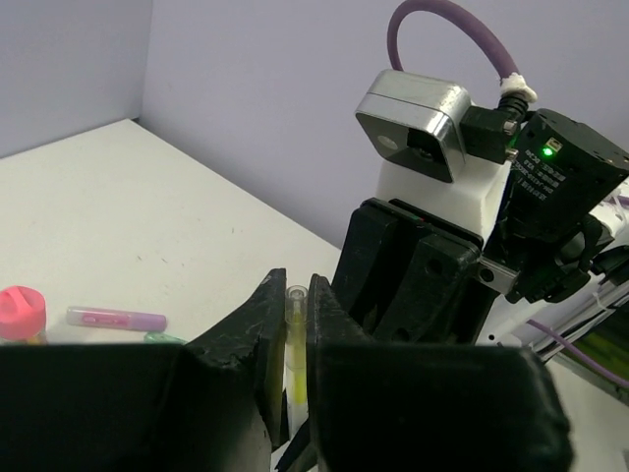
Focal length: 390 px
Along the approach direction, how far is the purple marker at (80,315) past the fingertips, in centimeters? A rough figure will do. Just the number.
15
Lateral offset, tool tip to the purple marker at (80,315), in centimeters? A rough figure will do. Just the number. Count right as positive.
-29
